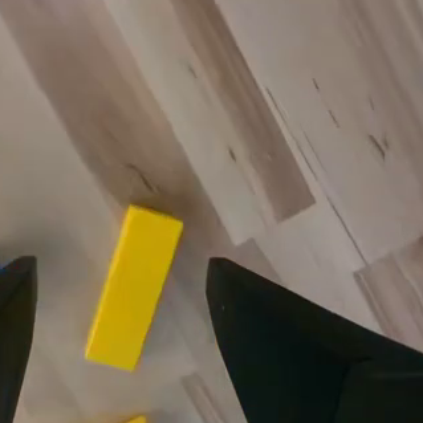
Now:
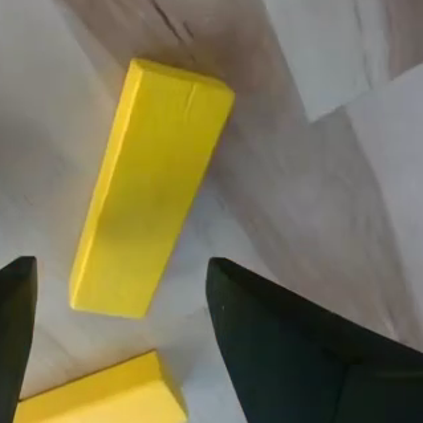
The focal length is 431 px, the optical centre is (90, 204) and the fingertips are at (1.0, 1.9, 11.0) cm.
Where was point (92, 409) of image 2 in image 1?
out of view
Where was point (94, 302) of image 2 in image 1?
[101, 355]
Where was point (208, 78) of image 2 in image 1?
[167, 215]
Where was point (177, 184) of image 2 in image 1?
[153, 277]
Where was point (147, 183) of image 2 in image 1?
[136, 275]
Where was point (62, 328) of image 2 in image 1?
[77, 386]
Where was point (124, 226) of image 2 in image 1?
[123, 300]
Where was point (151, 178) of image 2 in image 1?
[138, 272]
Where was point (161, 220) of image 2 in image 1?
[144, 298]
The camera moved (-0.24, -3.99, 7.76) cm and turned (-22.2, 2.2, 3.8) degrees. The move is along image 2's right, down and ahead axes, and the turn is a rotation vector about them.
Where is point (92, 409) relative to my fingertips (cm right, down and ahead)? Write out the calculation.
Same point in image 1: out of view, so can't triangulate
Depth by eye ≈ 15.6 cm
Right of the camera = (x - centre x) · depth / focal length = (92 - 90) · 15.6 / 431 = 0.1 cm
Down from the camera = (y - centre y) · depth / focal length = (409 - 204) · 15.6 / 431 = 7.4 cm
From the fingertips = (right, down, depth) - fingertips = (0.1, 7.4, 15.6) - (1.0, 1.9, 11.0) = (-0.9, 5.5, 4.6) cm
Between the fingers? no
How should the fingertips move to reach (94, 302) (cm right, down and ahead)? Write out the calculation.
Same point in image 1: (101, 355)
Lens distortion: small
With the camera's turn undone = (101, 355) rotated by (22.2, -2.2, -3.8) degrees = (88, 182)
Disparity in y = 182 - 302 = -120 px
Pixels from centre = 182 - 204 = -22 px
Depth = (focal length · move down - pixels from centre · move ahead) / disparity = (431 · (-3.99) - (-22) · 7.76) / (-120) = (-1719.69 - (-170.72)) / (-120) = -1548.97 / (-120) = 12.9 cm
Right of the camera = (x - centre x) · depth / focal length = (94 - 90) · 12.9 / 431 = 0.1 cm
Down from the camera = (y - centre y) · depth / focal length = (302 - 204) · 12.9 / 431 = 2.9 cm
From the fingertips = (right, down, depth) - fingertips = (0.1, 2.9, 12.9) - (1.0, 1.9, 11.0) = (-0.9, 1.0, 1.9) cm
Between the fingers? maybe
